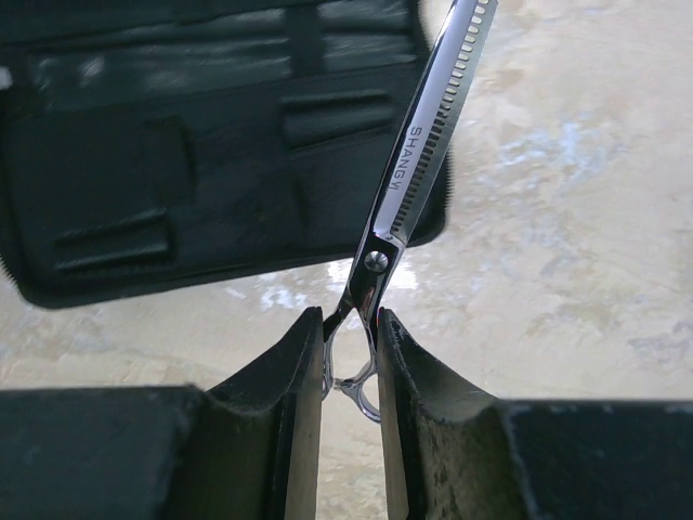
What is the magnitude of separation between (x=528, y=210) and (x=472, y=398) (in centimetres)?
21.3

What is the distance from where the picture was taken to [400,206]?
118 mm

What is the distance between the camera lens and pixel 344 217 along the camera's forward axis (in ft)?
0.710

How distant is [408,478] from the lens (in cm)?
7.5

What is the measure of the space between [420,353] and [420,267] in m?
0.164

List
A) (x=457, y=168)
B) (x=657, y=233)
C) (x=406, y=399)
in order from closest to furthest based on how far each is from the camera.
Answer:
(x=406, y=399) < (x=457, y=168) < (x=657, y=233)

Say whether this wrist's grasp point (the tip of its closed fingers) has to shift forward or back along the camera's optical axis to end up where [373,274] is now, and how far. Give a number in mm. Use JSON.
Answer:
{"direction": "back", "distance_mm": 23}

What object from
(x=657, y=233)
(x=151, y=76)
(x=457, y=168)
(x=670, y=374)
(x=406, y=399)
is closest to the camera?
(x=406, y=399)

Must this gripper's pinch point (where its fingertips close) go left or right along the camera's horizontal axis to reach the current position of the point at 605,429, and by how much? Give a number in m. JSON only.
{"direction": "right", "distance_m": 0.020}

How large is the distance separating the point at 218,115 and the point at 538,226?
0.196 meters

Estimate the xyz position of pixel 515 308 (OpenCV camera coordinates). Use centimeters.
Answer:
(10.7, 2.7, 28.2)

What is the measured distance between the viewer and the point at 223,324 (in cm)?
25.6

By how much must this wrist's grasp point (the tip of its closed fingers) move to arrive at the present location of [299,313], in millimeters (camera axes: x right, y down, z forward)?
(-33, 11, 112)

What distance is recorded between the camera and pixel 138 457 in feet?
0.102

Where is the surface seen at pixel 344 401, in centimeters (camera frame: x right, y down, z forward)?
(-0.7, 9.1, 28.7)

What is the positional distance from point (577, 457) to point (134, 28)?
23.5 centimetres

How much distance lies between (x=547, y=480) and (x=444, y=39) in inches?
4.03

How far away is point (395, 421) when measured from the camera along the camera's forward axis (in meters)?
0.094

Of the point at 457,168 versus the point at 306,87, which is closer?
the point at 306,87

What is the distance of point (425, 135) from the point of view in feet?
0.363

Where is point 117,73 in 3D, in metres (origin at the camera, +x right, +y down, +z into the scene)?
(-0.112, -0.091, 0.198)

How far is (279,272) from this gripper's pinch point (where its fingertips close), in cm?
11.1

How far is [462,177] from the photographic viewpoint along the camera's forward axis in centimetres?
24.7

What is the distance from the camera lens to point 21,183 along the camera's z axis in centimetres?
20.2

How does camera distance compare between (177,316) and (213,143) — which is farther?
(177,316)

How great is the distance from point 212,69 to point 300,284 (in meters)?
0.122
